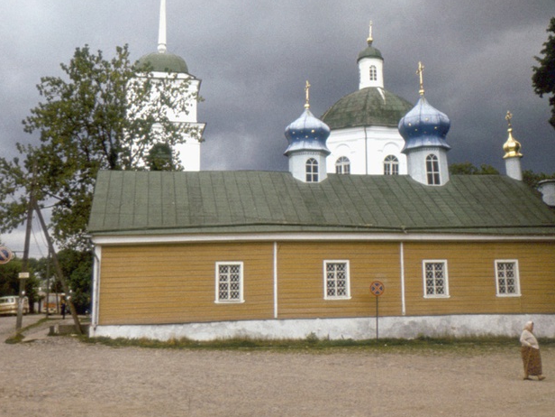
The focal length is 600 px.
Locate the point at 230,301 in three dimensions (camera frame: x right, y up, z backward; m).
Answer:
(-1.57, -3.10, -20.14)

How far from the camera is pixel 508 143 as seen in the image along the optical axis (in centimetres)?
2714

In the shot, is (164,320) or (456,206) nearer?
(164,320)

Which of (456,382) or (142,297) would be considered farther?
(142,297)

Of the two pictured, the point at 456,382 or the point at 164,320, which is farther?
the point at 164,320

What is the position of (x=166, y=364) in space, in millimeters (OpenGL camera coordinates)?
(-2685, -3748, -14728)

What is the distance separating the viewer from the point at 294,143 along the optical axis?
25.0m

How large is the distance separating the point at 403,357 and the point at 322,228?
5960 mm

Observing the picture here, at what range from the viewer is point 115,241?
64.7ft

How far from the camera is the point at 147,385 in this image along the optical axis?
11.6 metres

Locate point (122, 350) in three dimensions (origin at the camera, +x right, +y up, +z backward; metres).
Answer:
(-4.41, -4.02, -17.33)

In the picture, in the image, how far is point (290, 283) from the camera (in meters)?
20.5

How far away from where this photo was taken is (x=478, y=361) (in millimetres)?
15742

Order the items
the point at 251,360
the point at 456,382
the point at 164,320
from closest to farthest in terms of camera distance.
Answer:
the point at 456,382 → the point at 251,360 → the point at 164,320

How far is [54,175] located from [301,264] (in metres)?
14.8

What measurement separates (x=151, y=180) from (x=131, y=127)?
9.90 m

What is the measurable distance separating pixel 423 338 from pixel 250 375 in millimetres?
9495

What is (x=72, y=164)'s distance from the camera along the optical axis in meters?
29.1

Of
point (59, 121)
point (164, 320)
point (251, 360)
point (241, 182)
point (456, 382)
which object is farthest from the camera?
point (59, 121)

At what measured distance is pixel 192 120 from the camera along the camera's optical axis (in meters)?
46.4

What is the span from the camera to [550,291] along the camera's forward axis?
22076 mm

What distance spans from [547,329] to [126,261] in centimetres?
1505

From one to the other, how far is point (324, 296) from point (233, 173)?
6403 mm
